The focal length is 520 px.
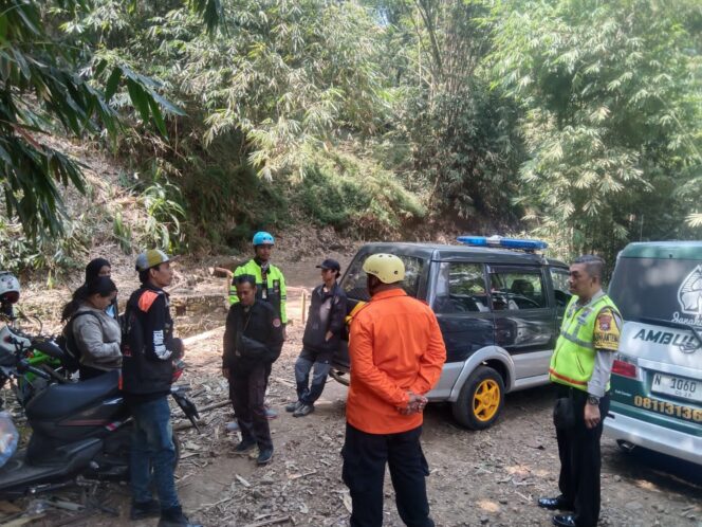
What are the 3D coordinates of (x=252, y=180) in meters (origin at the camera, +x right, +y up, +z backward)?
(-3.15, 2.64, -16.67)

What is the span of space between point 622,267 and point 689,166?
8.99 metres

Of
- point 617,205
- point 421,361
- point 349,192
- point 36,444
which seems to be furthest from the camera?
point 349,192

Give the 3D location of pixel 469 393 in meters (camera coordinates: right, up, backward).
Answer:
(1.16, -1.26, -5.09)

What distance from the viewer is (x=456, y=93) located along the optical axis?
2216cm

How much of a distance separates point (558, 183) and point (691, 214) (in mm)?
2778

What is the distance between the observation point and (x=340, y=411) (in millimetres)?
5684

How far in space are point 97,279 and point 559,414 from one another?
11.6ft

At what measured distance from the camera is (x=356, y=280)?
568 cm

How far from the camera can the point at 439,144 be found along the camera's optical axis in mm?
22203

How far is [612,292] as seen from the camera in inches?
183

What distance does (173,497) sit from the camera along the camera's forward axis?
347cm

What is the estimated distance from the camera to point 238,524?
3602 mm

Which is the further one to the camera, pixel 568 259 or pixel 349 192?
pixel 349 192

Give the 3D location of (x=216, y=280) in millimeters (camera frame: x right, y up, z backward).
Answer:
(-3388, -438, -13164)

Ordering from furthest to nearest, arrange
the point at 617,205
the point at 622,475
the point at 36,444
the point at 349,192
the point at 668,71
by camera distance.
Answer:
the point at 349,192 > the point at 617,205 > the point at 668,71 > the point at 622,475 > the point at 36,444

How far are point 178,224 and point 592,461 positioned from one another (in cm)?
1148

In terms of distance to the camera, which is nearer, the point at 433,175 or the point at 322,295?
the point at 322,295

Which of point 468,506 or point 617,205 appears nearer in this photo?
point 468,506

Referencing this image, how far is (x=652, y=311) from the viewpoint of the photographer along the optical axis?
169 inches

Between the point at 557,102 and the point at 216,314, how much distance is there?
9482 millimetres

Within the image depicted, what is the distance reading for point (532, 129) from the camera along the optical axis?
699 inches

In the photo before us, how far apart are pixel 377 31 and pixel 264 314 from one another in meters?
12.8
